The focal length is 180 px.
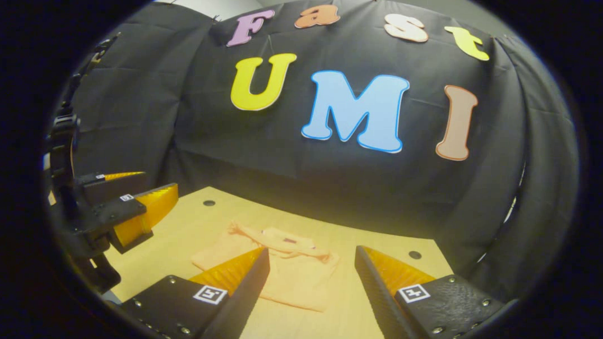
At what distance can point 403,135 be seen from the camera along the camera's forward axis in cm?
50.3

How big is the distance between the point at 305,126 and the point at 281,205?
0.367 meters

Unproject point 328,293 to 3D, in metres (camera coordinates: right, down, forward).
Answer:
(0.055, 0.317, 0.309)

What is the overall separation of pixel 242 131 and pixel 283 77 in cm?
29.3

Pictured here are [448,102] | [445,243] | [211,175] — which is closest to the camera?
[448,102]

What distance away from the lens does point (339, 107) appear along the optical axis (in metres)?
0.562

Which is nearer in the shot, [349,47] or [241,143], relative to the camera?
[349,47]

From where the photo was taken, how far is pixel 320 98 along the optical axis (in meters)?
0.578

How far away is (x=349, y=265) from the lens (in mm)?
417

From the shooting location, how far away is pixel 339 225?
645 mm

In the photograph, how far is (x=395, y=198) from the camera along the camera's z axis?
1.849ft

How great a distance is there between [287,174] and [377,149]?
338 millimetres

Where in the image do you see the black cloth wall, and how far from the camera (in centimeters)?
(346, 193), 61.7 centimeters

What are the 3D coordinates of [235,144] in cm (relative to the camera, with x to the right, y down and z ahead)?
(-28.2, -11.9, 71.8)

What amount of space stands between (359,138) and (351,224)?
1.213 feet

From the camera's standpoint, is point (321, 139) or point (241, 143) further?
point (241, 143)

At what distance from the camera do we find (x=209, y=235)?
18.04 inches

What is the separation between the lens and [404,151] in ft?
1.688
